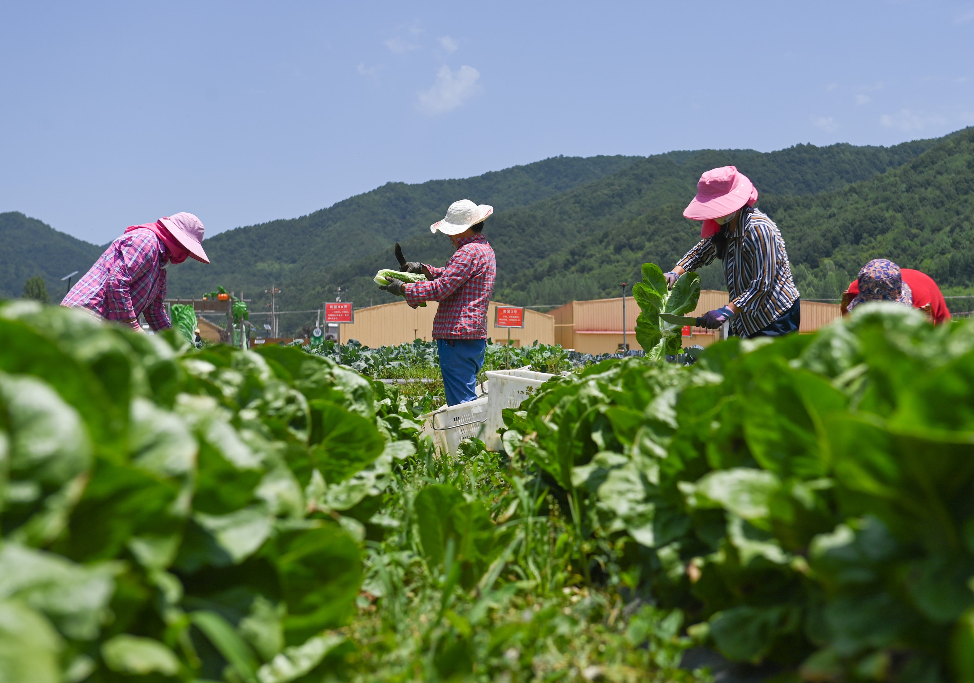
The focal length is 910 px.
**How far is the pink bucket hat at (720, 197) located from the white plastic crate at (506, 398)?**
That's roughly 1.52 m.

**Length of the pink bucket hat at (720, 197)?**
It's 0.36 m long.

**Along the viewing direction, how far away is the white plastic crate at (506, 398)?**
Estimated at 4.83 m.

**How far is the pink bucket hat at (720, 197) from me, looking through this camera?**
Roughly 4.69 m from the viewpoint.

